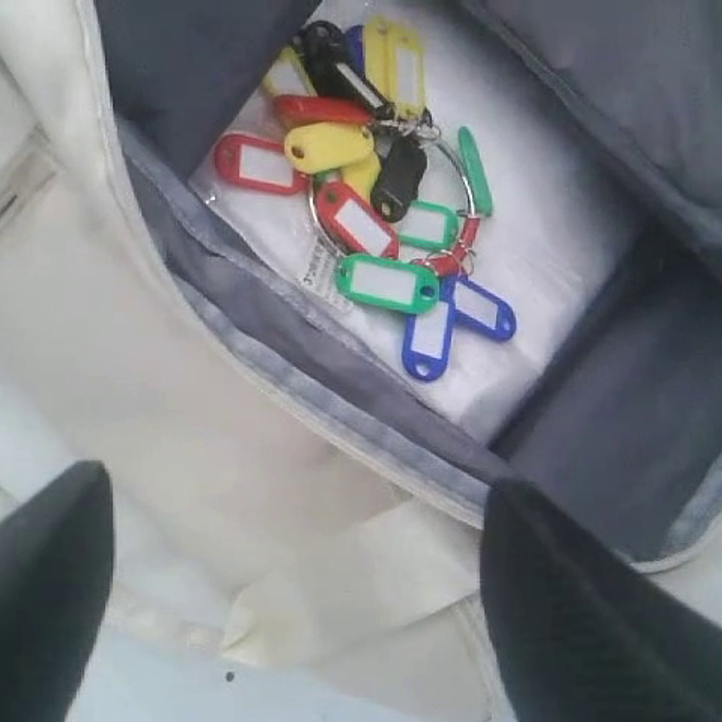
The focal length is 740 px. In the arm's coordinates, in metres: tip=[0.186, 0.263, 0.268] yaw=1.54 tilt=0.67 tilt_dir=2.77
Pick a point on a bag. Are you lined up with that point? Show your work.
Bag: pixel (26, 139)
Where the gripper would land if lowered straight down: (160, 529)
Gap right in the image ≈ -0.059 m
Gap up in the image ≈ 0.109 m
Image right, in the arm's axes = (cos(yaw), sin(yaw)) = (cos(1.54), sin(1.54)) = (0.031, 1.000)
Image up, in the arm's axes = (-sin(yaw), cos(yaw)) = (-1.000, 0.031)
Move = gap right × image right + gap up × image up = -0.059 × (0.031, 1.000) + 0.109 × (-1.000, 0.031) = (-0.111, -0.056) m
Goal = tip + move = (0.186, 0.263) + (-0.111, -0.056) = (0.075, 0.207) m
Distance to move = √((-0.111)² + (-0.056)²) = 0.124 m
Lined up (within 0.02 m)? 0.124 ≥ 0.02, so no
